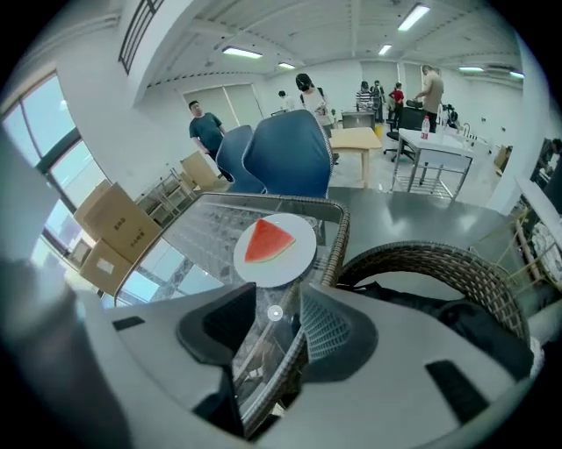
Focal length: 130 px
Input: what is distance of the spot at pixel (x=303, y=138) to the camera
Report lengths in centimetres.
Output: Looks like 48.4 centimetres.
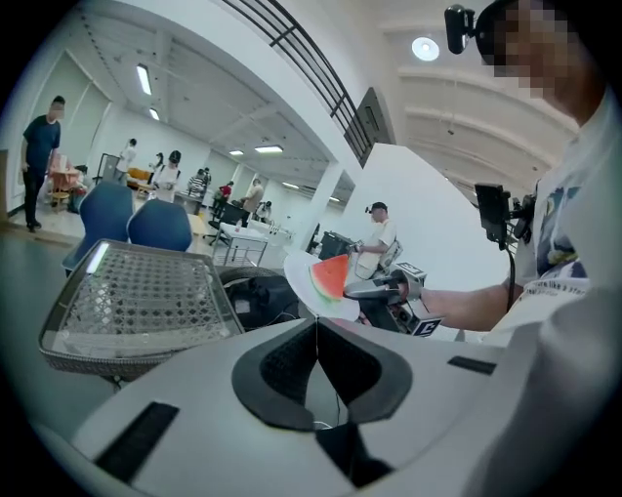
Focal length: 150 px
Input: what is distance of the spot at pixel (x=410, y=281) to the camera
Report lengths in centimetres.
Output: Looks like 24.0 centimetres.
